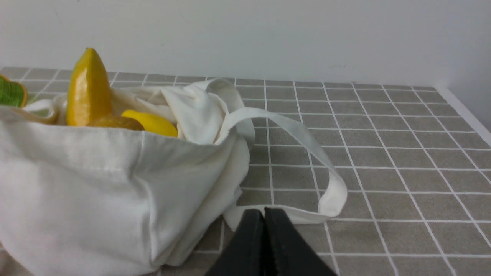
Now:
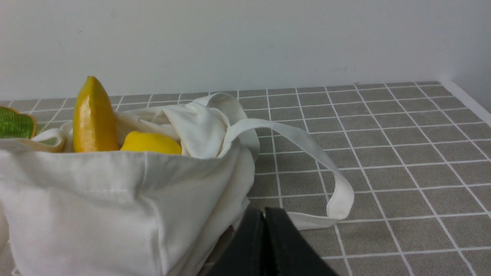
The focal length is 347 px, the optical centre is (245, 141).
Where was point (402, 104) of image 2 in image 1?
[397, 107]
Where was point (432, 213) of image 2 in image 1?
[420, 217]
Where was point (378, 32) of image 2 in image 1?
[381, 33]
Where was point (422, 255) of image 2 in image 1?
[408, 258]
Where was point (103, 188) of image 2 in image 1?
[96, 165]
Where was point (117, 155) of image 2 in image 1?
[114, 133]
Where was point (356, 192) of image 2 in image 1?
[348, 191]
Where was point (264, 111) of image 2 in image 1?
[260, 102]
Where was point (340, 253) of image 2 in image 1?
[328, 250]
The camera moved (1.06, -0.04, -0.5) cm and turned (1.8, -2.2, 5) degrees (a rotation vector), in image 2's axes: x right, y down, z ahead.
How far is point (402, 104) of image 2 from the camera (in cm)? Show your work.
Same point in image 1: (397, 107)
Lens distortion: small
With the camera's turn undone = (397, 107) rotated by (-1.8, 2.2, -5) degrees = (409, 104)
Parallax in x = 409 - 402 = 7 px, too small to triangulate
Depth ≈ 54.1 cm
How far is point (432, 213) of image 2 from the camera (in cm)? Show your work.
Same point in image 1: (420, 217)
Lens distortion: small
With the camera's turn undone = (420, 217) rotated by (-1.8, 2.2, -5) degrees = (445, 214)
Parallax in x = 445 - 432 = 13 px
Pixels from centre = 445 - 245 = 200 px
Depth = (focal length · move right - pixels from centre · move ahead) / parallax = (347 · 1.06 - 200 · (-0.5)) / 13 = (367.82 - (-100)) / 13 = 467.82 / 13 = 36.0 cm
